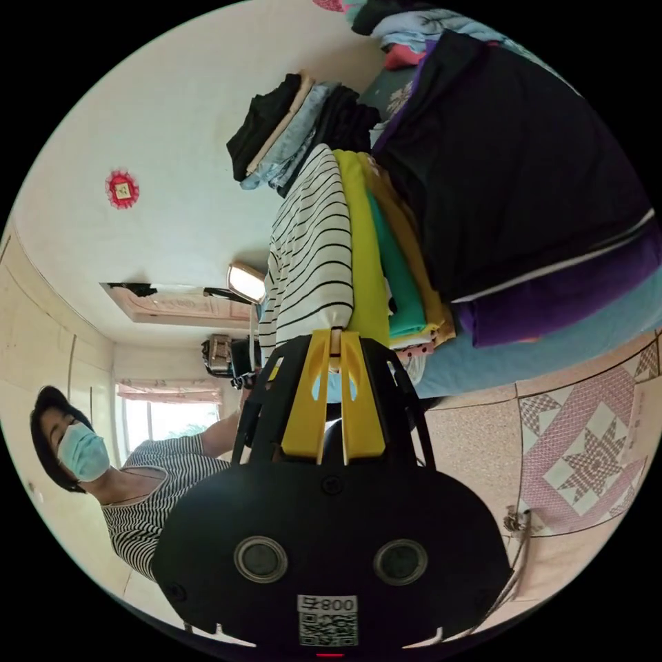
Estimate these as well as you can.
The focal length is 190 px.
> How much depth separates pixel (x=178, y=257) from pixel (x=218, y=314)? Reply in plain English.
The gap is 4.5 ft.
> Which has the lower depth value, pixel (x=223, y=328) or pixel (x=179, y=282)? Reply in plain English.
pixel (x=179, y=282)
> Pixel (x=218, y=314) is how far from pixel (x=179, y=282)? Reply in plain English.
They're about 3.5 ft apart.
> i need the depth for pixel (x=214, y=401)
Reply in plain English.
11.5 ft.
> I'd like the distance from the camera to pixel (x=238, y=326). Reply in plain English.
10.2 ft, roughly.
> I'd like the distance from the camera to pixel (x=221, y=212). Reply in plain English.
It's roughly 3.6 ft from the lens.
